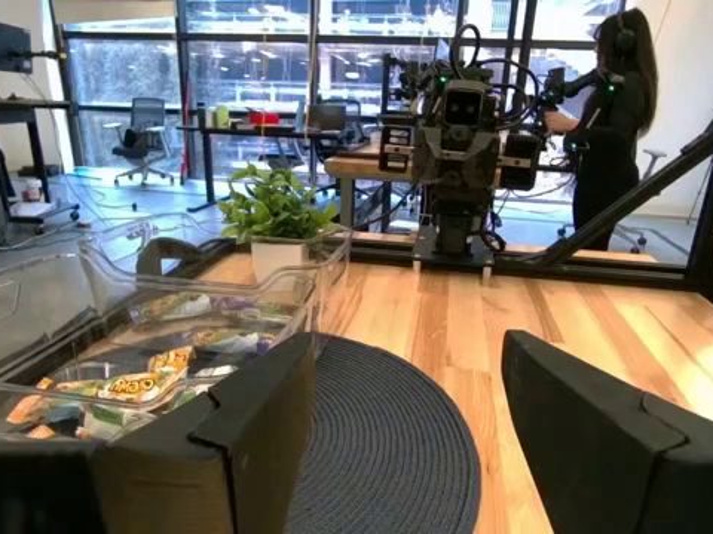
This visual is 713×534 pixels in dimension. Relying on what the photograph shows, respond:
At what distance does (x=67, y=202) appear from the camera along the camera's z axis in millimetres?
4297

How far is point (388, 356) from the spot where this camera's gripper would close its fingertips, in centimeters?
38.9

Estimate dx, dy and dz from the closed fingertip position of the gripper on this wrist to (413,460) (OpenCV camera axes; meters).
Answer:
(0.029, 0.120, 0.237)

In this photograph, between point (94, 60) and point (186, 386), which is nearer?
point (186, 386)

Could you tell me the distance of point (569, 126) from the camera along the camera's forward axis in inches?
79.60

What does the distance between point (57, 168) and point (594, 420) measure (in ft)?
18.58

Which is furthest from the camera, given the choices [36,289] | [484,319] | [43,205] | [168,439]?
[43,205]

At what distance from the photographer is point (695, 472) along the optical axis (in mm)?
51

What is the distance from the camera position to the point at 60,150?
4.90 m

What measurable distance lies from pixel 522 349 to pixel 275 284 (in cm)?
56.6

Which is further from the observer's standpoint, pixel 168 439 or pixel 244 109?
pixel 244 109

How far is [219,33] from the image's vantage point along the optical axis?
4676 millimetres

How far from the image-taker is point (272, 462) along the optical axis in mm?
77

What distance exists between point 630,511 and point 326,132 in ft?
15.19

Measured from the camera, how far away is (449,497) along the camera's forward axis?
0.31m

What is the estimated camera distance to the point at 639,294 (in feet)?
2.25

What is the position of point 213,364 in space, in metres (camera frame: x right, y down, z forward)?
(-0.133, 0.090, 0.448)

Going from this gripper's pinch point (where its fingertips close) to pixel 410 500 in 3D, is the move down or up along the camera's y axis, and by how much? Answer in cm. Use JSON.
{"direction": "down", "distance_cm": 13.3}

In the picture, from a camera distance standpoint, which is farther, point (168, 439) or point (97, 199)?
point (97, 199)

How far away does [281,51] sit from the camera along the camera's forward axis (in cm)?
463.2

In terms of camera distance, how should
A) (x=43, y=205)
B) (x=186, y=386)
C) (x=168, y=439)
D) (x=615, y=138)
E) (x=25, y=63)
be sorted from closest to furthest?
1. (x=168, y=439)
2. (x=186, y=386)
3. (x=615, y=138)
4. (x=25, y=63)
5. (x=43, y=205)

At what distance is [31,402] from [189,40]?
5.12 m

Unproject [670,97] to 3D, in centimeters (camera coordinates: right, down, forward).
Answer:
(242.7, -131.4, 364.3)

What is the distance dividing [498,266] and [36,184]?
4.41 meters

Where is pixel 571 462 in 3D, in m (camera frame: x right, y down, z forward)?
(0.035, 0.031, 0.076)

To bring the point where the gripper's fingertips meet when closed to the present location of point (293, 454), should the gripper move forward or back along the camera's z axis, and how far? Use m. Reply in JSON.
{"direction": "back", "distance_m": 0.020}

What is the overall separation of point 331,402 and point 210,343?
0.14 meters
